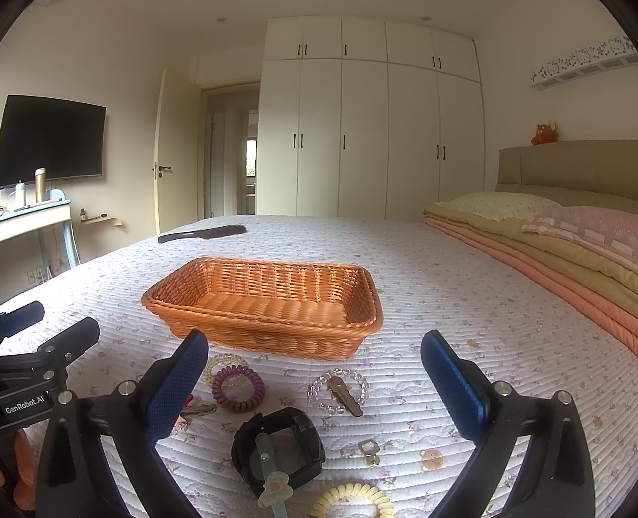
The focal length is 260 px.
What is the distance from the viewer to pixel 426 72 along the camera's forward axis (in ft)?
5.76

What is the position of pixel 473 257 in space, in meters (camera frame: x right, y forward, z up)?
(0.521, 0.762, 0.008)

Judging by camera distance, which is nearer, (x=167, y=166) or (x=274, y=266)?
(x=274, y=266)

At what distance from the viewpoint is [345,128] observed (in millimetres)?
1985

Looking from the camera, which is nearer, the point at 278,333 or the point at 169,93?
the point at 278,333

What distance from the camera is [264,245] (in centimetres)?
77.6

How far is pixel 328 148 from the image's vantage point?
6.706 ft

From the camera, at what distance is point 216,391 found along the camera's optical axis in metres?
0.20

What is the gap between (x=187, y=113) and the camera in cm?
226.0

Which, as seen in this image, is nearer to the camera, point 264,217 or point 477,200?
point 477,200

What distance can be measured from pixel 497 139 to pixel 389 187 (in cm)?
113.2

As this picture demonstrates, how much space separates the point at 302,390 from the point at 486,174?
2517mm

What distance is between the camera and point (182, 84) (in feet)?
6.63

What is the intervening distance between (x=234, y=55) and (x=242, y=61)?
6.11 inches

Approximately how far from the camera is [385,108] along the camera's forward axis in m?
1.90

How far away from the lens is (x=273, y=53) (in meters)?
1.79

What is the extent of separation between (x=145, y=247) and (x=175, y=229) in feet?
1.23

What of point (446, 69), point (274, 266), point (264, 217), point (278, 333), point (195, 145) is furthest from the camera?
point (195, 145)

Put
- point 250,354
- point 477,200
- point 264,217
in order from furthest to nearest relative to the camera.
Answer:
1. point 264,217
2. point 477,200
3. point 250,354

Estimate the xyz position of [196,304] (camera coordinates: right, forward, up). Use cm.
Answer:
(-18.6, 36.0, -6.9)

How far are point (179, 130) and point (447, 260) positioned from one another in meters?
2.73

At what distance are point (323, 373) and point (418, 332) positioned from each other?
0.16 meters

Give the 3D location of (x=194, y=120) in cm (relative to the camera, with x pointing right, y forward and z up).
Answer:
(-143.4, 243.9, 161.6)
